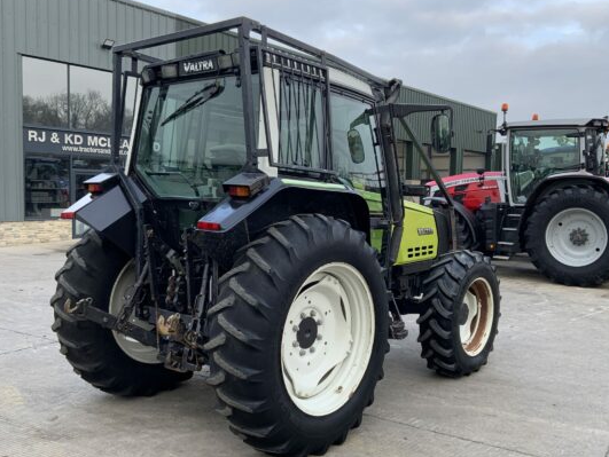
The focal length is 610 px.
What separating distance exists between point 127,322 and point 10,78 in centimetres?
1353

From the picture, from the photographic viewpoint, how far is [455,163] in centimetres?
3296

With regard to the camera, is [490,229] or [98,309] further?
[490,229]

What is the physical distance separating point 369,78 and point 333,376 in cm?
231

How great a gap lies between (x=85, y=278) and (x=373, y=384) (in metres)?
2.01

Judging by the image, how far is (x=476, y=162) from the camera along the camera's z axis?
36.3 metres

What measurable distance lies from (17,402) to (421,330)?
9.94ft

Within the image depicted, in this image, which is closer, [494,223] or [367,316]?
[367,316]

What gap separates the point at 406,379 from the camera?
4976mm

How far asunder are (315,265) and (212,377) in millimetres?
809

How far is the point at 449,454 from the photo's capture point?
11.6 feet

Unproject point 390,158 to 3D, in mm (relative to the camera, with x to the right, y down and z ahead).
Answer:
(666, -540, 4717)

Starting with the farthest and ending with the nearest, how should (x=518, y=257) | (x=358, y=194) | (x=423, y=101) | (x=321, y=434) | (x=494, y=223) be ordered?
(x=423, y=101)
(x=518, y=257)
(x=494, y=223)
(x=358, y=194)
(x=321, y=434)

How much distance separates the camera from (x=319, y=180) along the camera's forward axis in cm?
401

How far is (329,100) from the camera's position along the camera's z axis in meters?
4.18

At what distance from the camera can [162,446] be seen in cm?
365

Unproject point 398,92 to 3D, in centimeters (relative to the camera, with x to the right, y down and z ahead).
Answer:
(77, -111, 497)

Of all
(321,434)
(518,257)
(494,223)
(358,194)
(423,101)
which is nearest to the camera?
(321,434)

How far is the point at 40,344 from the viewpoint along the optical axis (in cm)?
592

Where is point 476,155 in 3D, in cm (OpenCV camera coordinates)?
(1021, -435, 3603)

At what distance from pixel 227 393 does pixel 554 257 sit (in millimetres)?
8611

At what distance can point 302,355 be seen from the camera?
3638 millimetres
